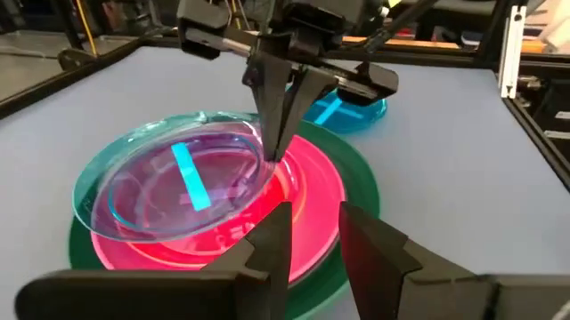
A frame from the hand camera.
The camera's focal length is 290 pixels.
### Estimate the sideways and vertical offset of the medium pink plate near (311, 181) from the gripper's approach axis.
Right 0.9 cm, down 4.1 cm

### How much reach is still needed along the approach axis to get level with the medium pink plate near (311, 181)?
12.4 cm

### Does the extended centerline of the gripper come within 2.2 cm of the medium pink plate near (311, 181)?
No

